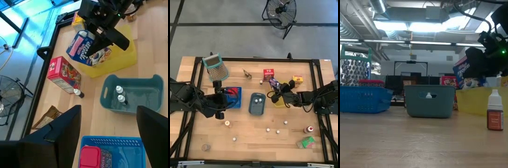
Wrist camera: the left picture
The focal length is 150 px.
jaws-to-red carton at pixel column 89, row 156 translation (millimetres) = 21 to the left, 197 down and 153 forward
depth to the yellow tray at pixel column 117, row 58 (millimetres) = 450
the yellow tray at pixel column 117, row 58 left/right from fingers (millimetres) = 57 to the right
